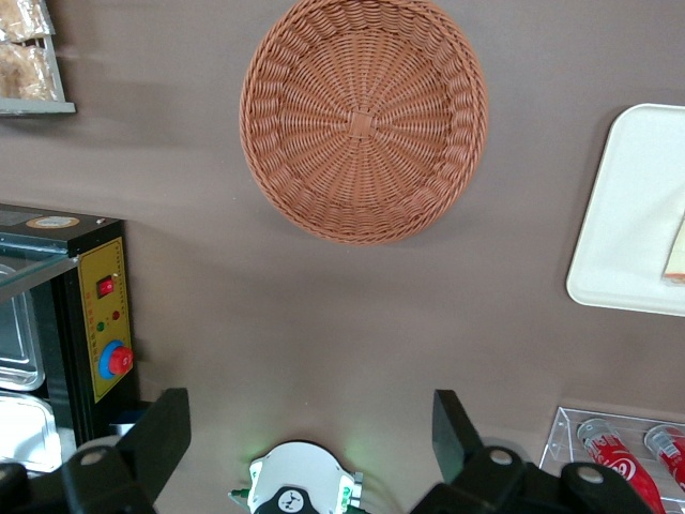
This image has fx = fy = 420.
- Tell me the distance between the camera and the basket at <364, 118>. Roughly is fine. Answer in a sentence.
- Seen from the camera, the basket at <364, 118> lies at a depth of 53 cm.
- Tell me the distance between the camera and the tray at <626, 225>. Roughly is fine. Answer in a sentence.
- Seen from the camera, the tray at <626, 225> lies at a depth of 54 cm.
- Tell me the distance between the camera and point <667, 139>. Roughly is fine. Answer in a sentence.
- Seen from the camera, point <667, 139> lies at a depth of 51 cm.
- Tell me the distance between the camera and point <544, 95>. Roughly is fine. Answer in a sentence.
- Seen from the camera, point <544, 95> lies at a depth of 51 cm.
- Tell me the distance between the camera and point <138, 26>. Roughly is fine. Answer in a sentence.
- Seen from the camera, point <138, 26> lies at a depth of 53 cm.
